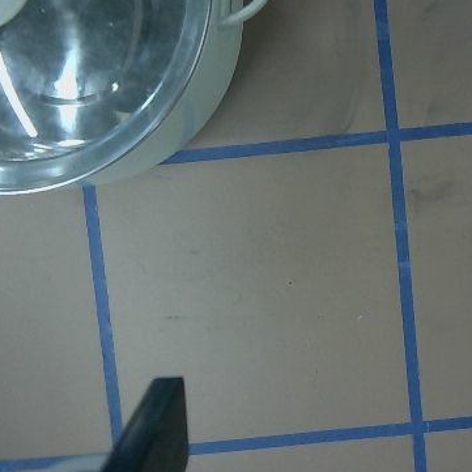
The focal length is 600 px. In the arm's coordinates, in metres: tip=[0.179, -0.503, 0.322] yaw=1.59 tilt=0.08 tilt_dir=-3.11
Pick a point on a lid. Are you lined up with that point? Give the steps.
Lid: at (54, 25)
Where the gripper would land: (338, 231)
Error right in the image: about -0.185 m
Error up in the image: about 0.150 m
Image right, in the arm's axes = (cos(yaw), sin(yaw)) = (cos(1.59), sin(1.59)) = (-0.019, 1.000)
Image up, in the arm's axes = (-sin(yaw), cos(yaw)) = (-1.000, -0.019)
Move = error right * image right + error up * image up = -0.185 * (-0.019, 1.000) + 0.150 * (-1.000, -0.019) = (-0.146, -0.188) m
New position = tip + move = (0.179, -0.503) + (-0.146, -0.188) = (0.033, -0.691) m
Length of the move = sqrt((-0.146)^2 + (-0.188)^2) = 0.238 m
Lined up (within 0.02 m)? 0.238 >= 0.02, so no
